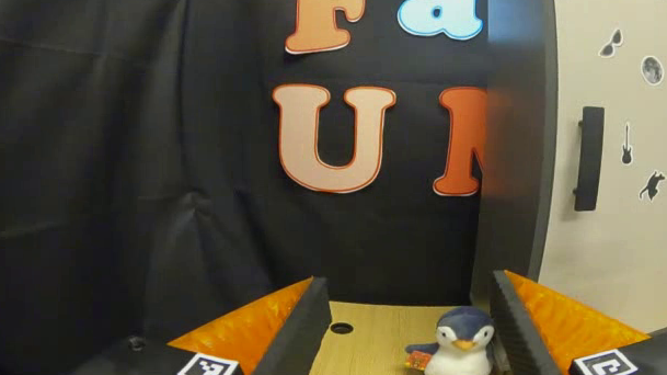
- distance from camera to the surface at (513, 207): 50.9 cm
- distance camera to the surface at (303, 320): 12.8 cm
- camera-to-surface at (229, 137) distance: 96.3 cm
- range the surface at (303, 320) to the surface at (377, 140): 79.6 cm
- the surface at (209, 207) depth from viewpoint: 96.3 cm
- the surface at (347, 288)/the surface at (453, 129) closer to camera: the surface at (453, 129)
- the surface at (377, 140) distance from lens: 89.0 cm
